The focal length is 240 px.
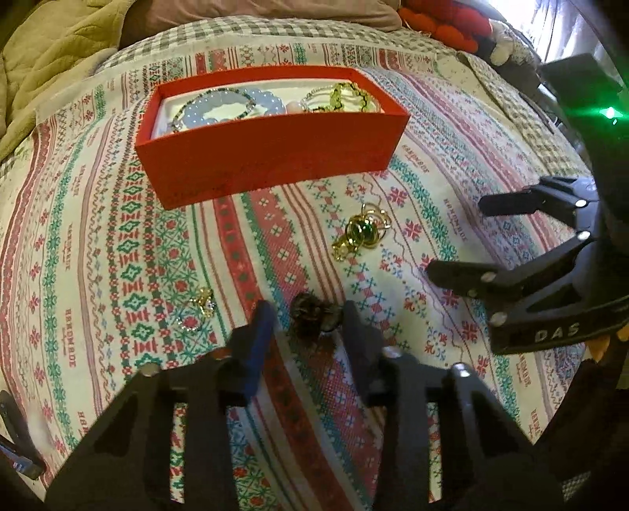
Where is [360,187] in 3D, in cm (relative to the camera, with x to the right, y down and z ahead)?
(4.1, -4.4, 17.1)

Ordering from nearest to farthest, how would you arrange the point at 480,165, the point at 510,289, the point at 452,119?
1. the point at 510,289
2. the point at 480,165
3. the point at 452,119

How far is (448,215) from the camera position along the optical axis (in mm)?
171

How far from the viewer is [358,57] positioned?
308 millimetres

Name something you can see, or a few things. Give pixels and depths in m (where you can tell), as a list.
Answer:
- stud (203,304): 0.119 m
- red box (274,157): 0.141 m
- patterned bedspread (98,236): 0.122 m
- olive quilt (47,58)
- green stone (358,234): 0.144 m

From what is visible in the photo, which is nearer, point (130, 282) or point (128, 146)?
point (130, 282)

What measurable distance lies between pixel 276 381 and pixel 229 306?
0.151 feet

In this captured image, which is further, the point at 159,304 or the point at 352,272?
the point at 352,272

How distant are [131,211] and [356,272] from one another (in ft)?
0.51

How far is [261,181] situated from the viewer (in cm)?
15.6

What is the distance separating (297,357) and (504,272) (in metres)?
0.11

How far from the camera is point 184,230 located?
0.451 feet

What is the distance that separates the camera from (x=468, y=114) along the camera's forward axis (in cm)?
28.1

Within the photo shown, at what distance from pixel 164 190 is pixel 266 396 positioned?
0.428 feet

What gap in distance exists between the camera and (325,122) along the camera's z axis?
12.9cm

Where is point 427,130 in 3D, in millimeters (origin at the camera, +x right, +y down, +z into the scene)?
(141, -134, 227)

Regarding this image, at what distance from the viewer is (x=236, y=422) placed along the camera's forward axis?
3.63 inches

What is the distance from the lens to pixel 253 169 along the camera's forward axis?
143mm
